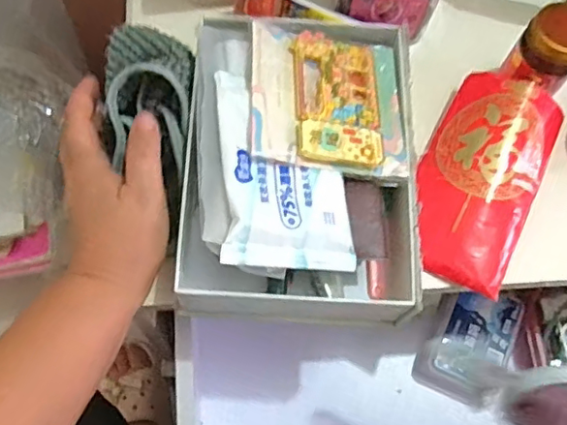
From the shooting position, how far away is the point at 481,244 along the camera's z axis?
387mm

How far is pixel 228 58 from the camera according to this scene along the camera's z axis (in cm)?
36.8

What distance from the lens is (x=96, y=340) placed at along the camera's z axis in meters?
0.305

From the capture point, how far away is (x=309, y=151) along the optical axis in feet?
1.130

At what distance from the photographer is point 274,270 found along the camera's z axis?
0.330 meters

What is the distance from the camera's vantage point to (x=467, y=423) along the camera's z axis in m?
0.496

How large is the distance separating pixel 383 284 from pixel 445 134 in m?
0.118

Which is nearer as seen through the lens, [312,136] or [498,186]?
[312,136]

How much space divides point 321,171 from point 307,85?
0.060 m

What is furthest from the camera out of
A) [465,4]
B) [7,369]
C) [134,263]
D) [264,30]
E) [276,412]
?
[465,4]

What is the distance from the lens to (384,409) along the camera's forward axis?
49.6 centimetres

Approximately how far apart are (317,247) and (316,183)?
0.039 metres

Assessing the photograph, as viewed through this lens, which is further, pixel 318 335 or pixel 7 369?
pixel 318 335

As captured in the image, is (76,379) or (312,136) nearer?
(76,379)

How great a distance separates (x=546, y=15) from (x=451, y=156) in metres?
0.106

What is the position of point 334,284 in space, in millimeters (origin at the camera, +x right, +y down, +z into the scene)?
(32, 45, 361)

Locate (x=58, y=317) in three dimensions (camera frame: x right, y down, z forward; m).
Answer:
(-0.117, 0.054, 0.294)

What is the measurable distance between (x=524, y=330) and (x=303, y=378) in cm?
19.3

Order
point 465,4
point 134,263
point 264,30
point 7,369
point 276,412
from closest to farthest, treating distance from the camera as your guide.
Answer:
point 7,369, point 134,263, point 264,30, point 276,412, point 465,4

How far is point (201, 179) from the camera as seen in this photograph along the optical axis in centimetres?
32.9

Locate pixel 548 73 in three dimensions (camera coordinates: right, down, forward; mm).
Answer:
(179, -94, 405)

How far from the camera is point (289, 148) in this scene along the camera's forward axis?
345mm

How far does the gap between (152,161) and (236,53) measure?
0.300ft
